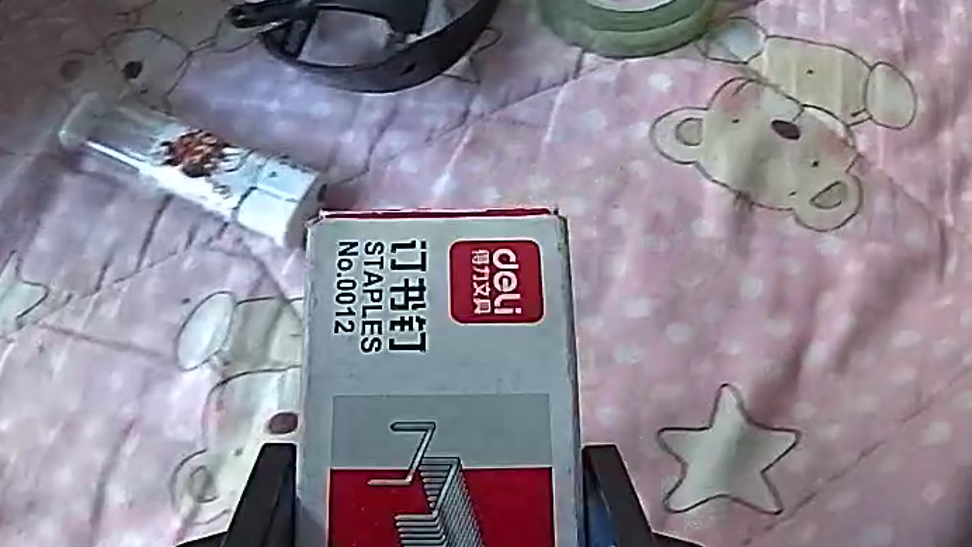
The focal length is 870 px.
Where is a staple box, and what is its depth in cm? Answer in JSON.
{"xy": [437, 415], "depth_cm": 11.2}
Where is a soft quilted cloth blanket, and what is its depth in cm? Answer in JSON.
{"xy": [930, 274], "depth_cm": 17.0}
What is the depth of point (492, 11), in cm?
22.2
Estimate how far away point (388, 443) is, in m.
0.110
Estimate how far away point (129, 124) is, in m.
0.219
